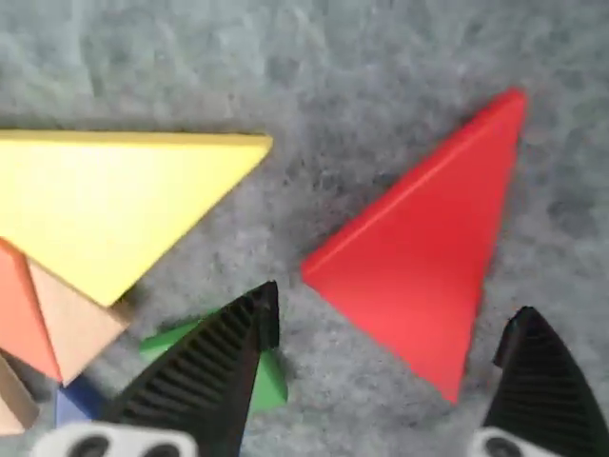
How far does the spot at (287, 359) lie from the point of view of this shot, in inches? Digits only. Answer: 5.7
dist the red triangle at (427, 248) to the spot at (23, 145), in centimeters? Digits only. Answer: 10.4
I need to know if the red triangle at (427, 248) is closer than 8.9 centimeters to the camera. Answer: no
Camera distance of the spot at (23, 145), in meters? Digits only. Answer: 0.102
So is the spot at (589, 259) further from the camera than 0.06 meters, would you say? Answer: yes
